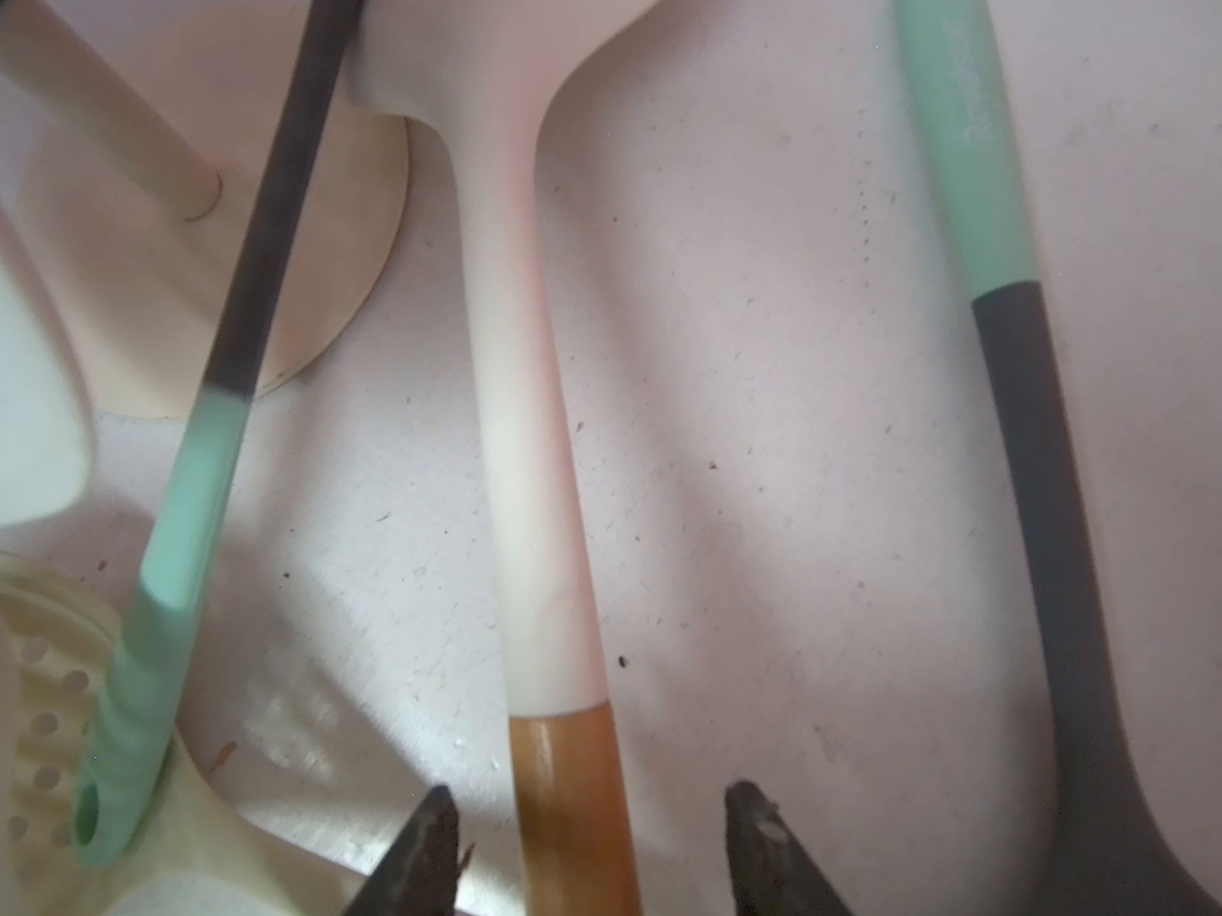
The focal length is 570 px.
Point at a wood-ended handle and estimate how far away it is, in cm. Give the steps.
Position in the image: (567, 866)
Opposite edges: (523, 865), (633, 852)
Span in the image = sqrt((633 - 523)**2 + (865 - 852)**2) = 111 px
Real span ~ 1.7 cm
Depth = focal length * real span / span in the image = 570 * 1.7 / 111 = 8.7 cm
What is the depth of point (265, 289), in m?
0.134
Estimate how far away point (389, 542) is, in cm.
15.7
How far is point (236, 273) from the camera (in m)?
0.133
